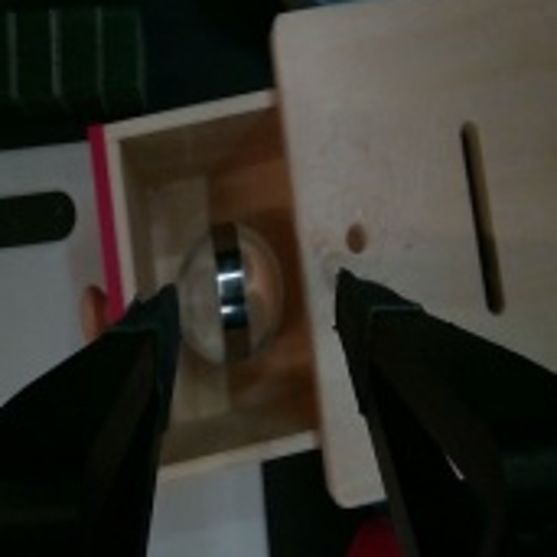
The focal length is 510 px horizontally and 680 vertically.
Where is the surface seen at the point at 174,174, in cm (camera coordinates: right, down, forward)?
(-5.7, -4.2, 27.1)

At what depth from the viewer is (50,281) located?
0.929ft

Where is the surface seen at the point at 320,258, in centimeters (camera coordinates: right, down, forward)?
(1.6, -0.6, 19.9)

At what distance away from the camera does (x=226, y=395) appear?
289 millimetres

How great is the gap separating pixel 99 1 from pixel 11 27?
58 millimetres

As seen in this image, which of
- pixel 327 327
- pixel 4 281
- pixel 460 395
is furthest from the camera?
pixel 4 281

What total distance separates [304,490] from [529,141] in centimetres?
18.3

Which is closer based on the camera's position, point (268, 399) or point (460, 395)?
point (460, 395)

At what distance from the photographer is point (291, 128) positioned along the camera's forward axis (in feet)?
0.656

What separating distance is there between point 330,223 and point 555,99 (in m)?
0.105

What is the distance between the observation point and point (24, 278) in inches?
11.05

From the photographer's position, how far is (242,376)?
29.1 centimetres

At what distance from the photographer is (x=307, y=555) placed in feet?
0.993

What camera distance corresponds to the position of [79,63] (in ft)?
0.858

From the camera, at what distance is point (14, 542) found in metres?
0.068

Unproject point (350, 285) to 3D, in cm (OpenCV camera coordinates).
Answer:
(1.8, 0.1, 13.5)

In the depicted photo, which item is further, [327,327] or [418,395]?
[327,327]

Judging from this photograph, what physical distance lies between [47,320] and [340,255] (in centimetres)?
17.8

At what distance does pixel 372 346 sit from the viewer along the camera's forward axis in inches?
4.73

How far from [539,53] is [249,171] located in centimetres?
14.8

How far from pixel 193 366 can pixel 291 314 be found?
6.0 cm

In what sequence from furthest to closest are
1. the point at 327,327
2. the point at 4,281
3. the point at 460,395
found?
the point at 4,281
the point at 327,327
the point at 460,395

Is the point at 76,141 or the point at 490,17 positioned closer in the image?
the point at 490,17
